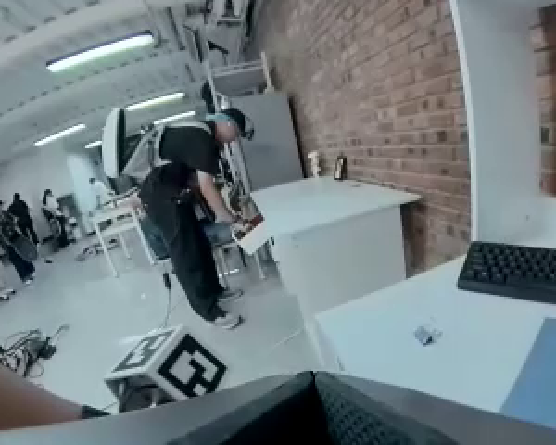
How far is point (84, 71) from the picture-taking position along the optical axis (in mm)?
3628

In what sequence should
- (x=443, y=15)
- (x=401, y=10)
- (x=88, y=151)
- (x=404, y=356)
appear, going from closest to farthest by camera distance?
(x=404, y=356) < (x=443, y=15) < (x=401, y=10) < (x=88, y=151)

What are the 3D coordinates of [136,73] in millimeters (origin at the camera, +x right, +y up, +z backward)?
(-2402, 2475, -4263)

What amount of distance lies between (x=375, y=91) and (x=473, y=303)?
3.655ft

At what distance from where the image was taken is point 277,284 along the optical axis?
2145mm

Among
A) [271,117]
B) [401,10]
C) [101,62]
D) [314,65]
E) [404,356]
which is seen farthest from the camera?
[101,62]

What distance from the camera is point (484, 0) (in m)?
0.373

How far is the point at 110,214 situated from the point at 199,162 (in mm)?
2206

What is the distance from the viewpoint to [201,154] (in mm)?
1567

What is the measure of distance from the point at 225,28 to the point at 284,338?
334.6 centimetres

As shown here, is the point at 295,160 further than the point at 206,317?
Yes

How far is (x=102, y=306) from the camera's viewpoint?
2530 mm

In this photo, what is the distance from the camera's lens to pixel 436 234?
1.026 meters

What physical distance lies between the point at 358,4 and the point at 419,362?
142.4cm

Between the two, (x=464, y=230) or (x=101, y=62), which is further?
(x=101, y=62)

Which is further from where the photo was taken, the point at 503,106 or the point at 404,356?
the point at 503,106

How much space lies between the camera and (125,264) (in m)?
3.666

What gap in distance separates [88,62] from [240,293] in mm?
3954

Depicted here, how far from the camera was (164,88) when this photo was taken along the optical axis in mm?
4786

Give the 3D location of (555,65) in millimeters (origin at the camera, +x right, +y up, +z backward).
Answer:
(611, 377, -411)

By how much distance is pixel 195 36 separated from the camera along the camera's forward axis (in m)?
3.050

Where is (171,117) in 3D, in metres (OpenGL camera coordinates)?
(-1.967, 1.907, -4.946)

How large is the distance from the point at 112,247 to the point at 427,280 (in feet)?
17.840
